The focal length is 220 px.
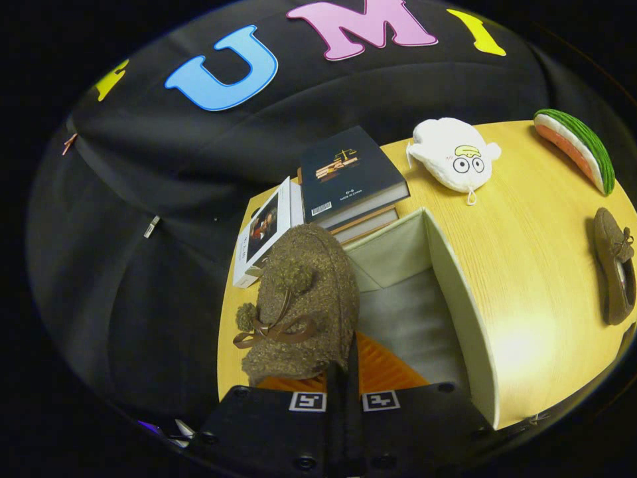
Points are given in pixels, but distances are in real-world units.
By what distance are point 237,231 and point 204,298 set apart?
39.4 cm

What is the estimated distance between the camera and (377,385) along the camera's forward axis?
7.2 cm

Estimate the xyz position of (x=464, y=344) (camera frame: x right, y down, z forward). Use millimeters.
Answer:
(167, 141, 183)

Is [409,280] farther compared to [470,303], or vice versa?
[409,280]

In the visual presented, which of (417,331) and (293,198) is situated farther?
(293,198)

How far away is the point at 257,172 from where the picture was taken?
728mm

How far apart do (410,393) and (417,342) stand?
250 millimetres

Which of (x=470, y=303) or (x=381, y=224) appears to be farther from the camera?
(x=381, y=224)

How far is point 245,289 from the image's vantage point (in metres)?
0.531

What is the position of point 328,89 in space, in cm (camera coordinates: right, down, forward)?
(1.0, -50.1, 48.9)

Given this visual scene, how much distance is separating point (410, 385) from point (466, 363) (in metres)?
0.219

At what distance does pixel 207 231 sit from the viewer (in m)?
0.913

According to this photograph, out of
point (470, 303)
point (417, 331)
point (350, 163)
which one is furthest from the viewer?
point (350, 163)

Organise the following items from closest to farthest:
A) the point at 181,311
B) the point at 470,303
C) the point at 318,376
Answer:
1. the point at 318,376
2. the point at 470,303
3. the point at 181,311

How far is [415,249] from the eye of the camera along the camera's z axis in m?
0.248

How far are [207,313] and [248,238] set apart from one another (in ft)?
2.050

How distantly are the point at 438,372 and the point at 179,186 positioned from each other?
999mm

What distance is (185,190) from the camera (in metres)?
0.746

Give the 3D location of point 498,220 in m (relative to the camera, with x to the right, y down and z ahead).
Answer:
(0.316, -0.044, 0.288)

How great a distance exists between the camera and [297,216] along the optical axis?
0.380m

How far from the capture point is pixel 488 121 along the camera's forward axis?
483 mm

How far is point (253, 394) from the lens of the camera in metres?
0.063

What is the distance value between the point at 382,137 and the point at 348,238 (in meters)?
0.481
